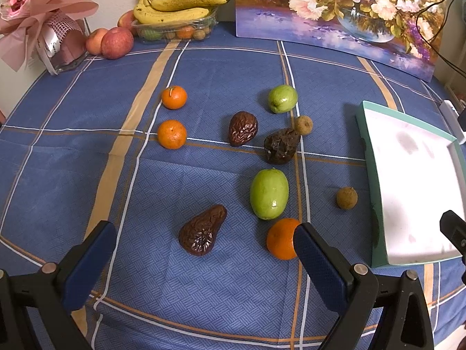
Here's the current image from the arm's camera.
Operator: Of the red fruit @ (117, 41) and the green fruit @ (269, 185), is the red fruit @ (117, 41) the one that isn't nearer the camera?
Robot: Yes
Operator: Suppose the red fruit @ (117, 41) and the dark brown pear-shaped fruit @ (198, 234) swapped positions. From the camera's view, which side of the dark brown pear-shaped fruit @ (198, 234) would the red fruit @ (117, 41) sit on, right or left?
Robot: Right
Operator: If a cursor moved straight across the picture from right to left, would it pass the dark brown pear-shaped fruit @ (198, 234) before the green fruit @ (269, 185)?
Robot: No
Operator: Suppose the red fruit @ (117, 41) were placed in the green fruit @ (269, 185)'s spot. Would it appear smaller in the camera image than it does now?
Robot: No
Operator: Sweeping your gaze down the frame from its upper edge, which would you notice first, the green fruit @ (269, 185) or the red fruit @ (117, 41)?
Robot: The red fruit
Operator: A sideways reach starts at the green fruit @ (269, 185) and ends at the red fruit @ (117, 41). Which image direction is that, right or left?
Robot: Left
